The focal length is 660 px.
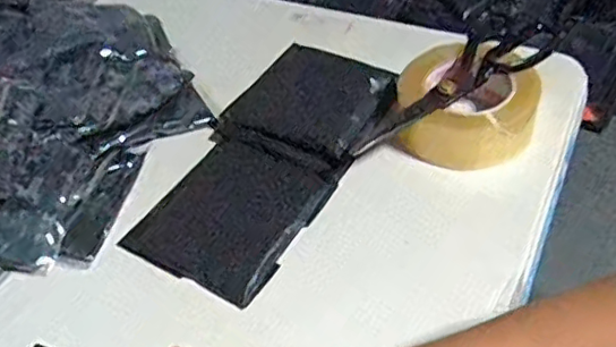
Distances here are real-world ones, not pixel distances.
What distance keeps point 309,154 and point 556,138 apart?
22.9cm

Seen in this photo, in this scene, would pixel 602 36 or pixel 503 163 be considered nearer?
pixel 503 163

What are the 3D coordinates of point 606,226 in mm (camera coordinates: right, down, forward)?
(453, 80, 1001)

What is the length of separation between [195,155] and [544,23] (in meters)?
0.785

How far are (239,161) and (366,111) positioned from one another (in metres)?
0.128

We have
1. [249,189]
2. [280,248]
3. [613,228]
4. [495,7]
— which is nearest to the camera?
[280,248]

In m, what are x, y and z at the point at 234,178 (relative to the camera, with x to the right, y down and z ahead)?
(-0.068, 0.005, 0.609)

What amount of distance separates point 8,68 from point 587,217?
32.54 inches

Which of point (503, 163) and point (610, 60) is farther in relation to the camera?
point (610, 60)

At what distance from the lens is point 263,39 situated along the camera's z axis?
765 millimetres

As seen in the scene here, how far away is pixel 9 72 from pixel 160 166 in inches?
6.43

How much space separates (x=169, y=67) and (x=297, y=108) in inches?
5.93

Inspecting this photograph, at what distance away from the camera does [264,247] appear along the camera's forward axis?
0.543 metres

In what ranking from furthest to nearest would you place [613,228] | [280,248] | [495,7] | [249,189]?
[495,7], [613,228], [249,189], [280,248]

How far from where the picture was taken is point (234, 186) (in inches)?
23.67

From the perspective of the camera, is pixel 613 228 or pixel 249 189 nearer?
pixel 249 189

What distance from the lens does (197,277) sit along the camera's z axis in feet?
1.745

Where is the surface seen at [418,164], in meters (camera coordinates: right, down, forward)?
(0.100, -0.008, 0.594)

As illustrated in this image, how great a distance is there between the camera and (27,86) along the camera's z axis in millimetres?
599

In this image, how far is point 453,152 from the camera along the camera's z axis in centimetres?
57.9

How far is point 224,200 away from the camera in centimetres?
59.1

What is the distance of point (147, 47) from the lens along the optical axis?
2.357 feet

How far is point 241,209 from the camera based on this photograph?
58.0 cm
